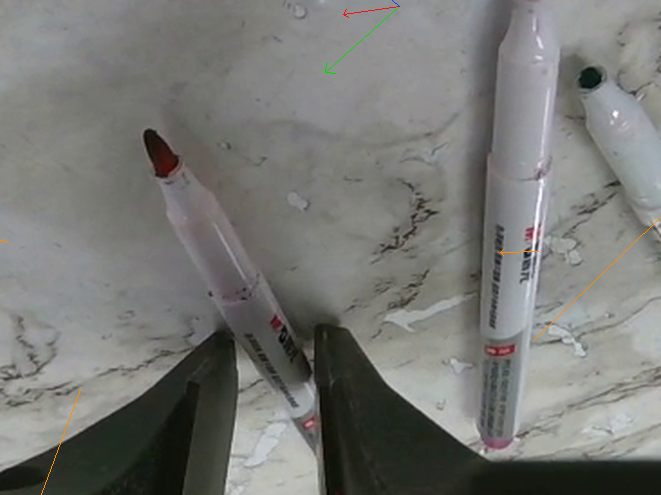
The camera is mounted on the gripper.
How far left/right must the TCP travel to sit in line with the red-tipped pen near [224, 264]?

0.7 centimetres to the left, roughly.

